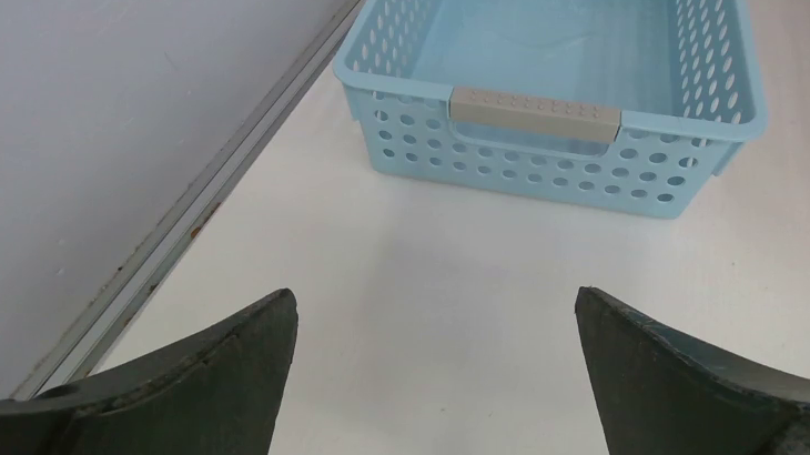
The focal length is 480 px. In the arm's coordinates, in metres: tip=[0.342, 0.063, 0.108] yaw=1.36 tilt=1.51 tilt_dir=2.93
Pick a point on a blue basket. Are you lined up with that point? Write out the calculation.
Blue basket: at (552, 87)
Where the gripper would land, going straight down: (443, 400)
Offset right in the image ≈ 0.082 m
Offset up in the image ≈ 0.231 m
Image right, in the arm's axes = (cos(yaw), sin(yaw)) = (cos(1.36), sin(1.36)) = (0.209, 0.978)
Image up, in the arm's axes = (-sin(yaw), cos(yaw)) = (-0.978, 0.209)
Move = offset right · image right + offset up · image up = 0.082 · (0.209, 0.978) + 0.231 · (-0.978, 0.209) = (-0.209, 0.128) m
New position = tip + move = (0.342, 0.063) + (-0.209, 0.128) = (0.133, 0.191) m
Distance to move = √((-0.209)² + 0.128²) = 0.245 m
Lined up (within 0.02 m)? 0.245 ≥ 0.02, so no
